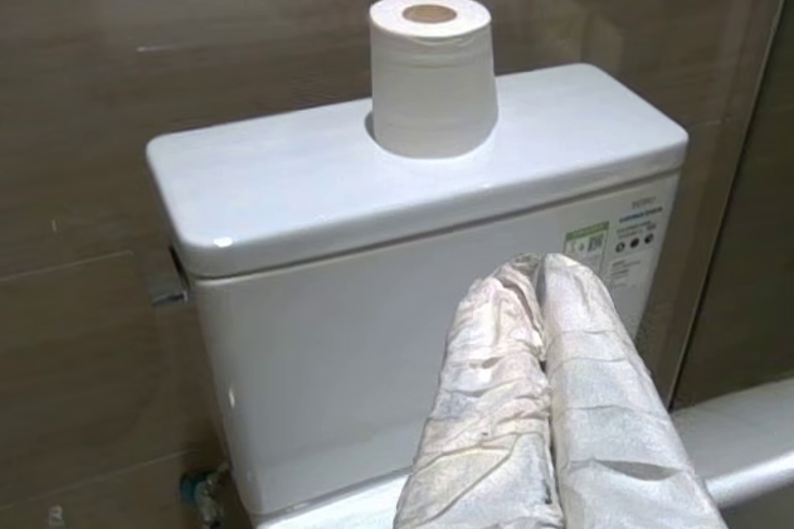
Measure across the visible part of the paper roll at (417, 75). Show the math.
Actual span ≈ 9.3 cm
Endpoints: (371, 76), (493, 75)
Apparent span = sqrt((493 - 371)^2 + (76 - 75)^2) = 122 px
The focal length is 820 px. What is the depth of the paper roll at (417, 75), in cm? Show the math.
Depth = focal length * actual span / apparent span = 820 * 9.3 / 122 = 62.5 cm
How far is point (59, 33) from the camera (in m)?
0.631
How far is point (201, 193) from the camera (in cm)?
57.9
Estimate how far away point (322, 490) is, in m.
0.758
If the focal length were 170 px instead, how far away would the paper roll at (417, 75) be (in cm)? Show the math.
Depth = focal length * actual span / apparent span = 170 * 9.3 / 122 = 13.0 cm
